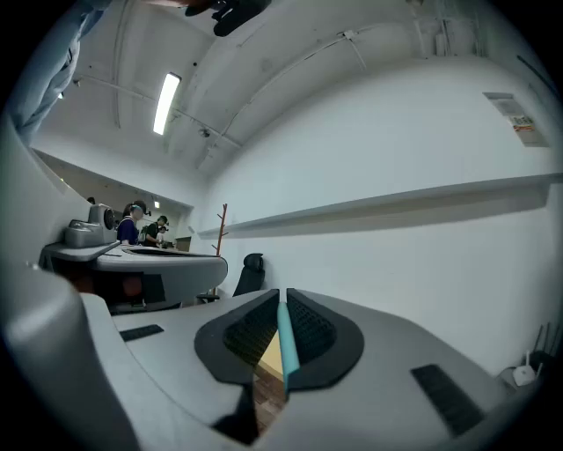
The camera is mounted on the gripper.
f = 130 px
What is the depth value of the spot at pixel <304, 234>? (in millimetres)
1153 mm
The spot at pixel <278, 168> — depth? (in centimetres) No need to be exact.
138 cm
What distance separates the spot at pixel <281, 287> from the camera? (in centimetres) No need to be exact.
115 cm
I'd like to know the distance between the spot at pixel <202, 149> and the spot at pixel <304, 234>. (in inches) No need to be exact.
126 in
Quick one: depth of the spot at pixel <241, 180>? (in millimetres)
1909 mm
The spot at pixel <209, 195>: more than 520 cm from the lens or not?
no
